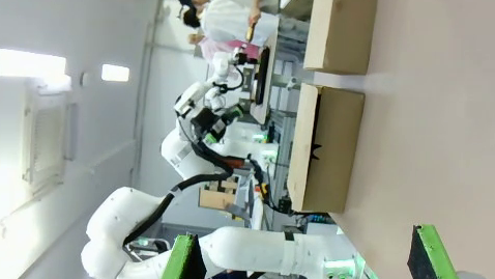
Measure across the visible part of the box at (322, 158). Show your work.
Real size ≈ 23.7 cm
Edges: (314, 211), (333, 88)
Size in pixels = √((333 − 314)² + (211 − 88)²) = 124 px
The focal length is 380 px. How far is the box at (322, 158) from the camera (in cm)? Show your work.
Depth = focal length × real size ÷ size in pixels = 380 × 23.7 ÷ 124 = 72.6 cm
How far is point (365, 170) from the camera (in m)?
0.659
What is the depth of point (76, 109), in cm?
333.1
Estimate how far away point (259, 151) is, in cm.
254.8
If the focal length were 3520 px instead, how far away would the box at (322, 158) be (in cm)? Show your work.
Depth = focal length × real size ÷ size in pixels = 3520 × 23.7 ÷ 124 = 672.8 cm
